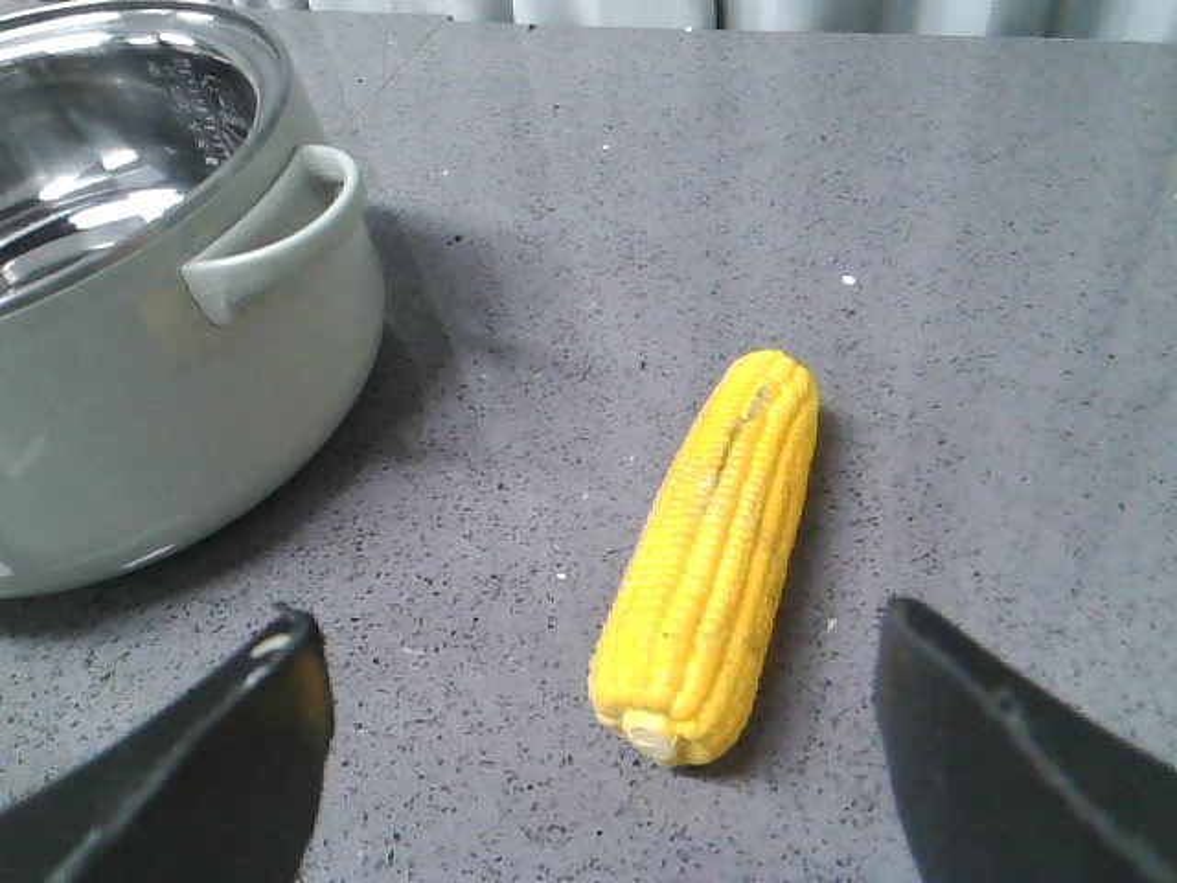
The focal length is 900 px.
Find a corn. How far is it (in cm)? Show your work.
Position in the image: (688, 626)
Opposite edges: (643, 530), (784, 580)
Span in the image = √((784 − 643)² + (580 − 530)²) = 150 px
Physical span ≈ 4.7 cm
Distance = focal length × physical span ÷ span in the image = 900 × 4.7 ÷ 150 = 28.2 cm
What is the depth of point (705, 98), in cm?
55.9
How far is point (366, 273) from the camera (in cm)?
37.2
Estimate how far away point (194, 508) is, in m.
0.327
